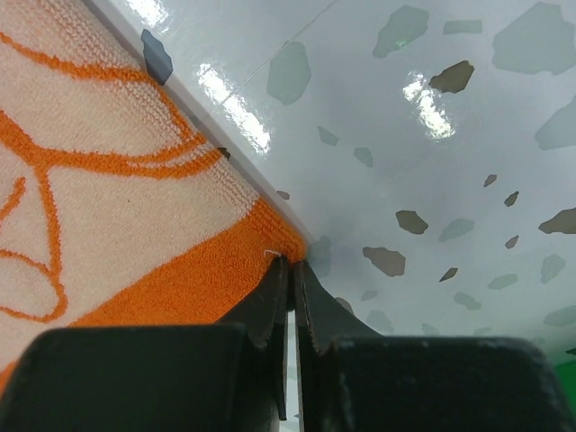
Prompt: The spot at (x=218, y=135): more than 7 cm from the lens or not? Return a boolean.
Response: True

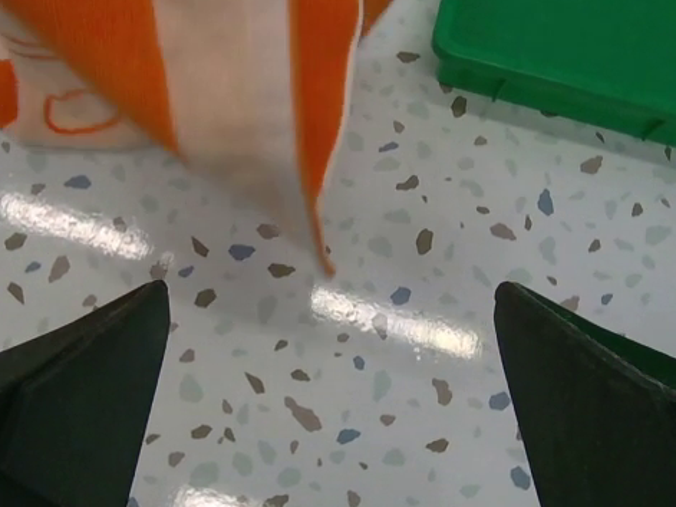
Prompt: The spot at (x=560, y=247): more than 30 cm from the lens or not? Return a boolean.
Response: True

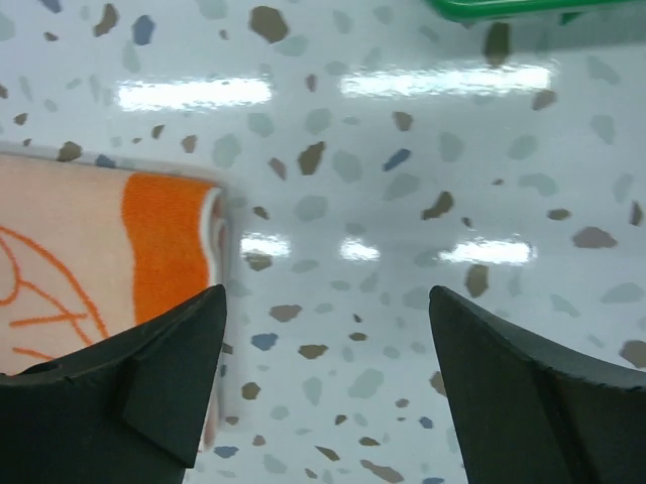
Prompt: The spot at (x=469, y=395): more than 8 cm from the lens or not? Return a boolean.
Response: True

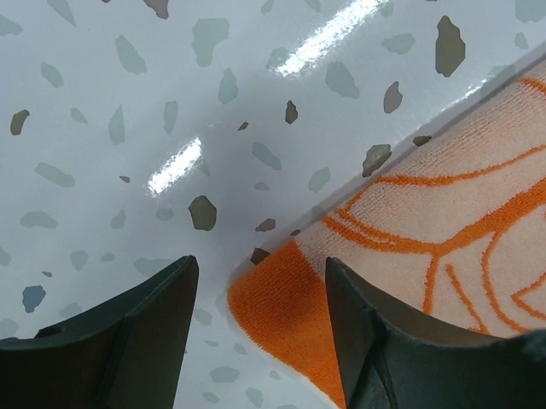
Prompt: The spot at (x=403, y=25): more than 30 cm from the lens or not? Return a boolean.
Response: False

